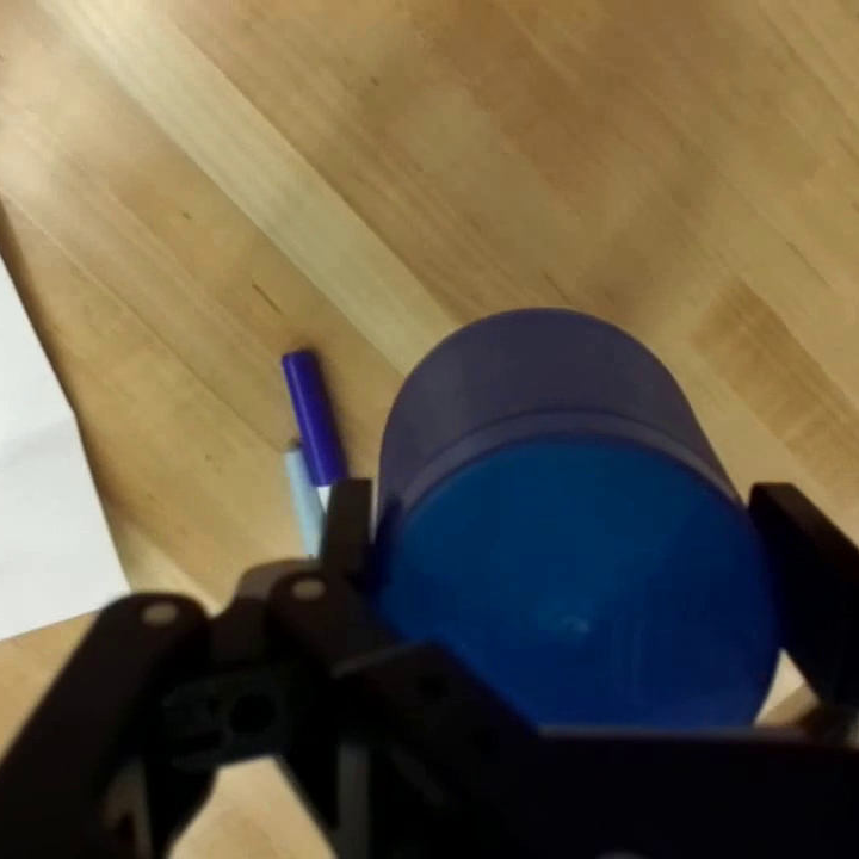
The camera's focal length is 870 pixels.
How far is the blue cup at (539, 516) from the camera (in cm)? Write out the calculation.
True span ≈ 5.7 cm
Opposite edges: (380, 511), (751, 524)
Span in pixels = √((751 - 380)² + (524 - 511)²) = 371 px
Distance from the camera = focal length · true span / span in pixels = 870 · 5.7 / 371 = 13.4 cm
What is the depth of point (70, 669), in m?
0.101
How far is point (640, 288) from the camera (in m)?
0.296
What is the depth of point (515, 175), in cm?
28.9
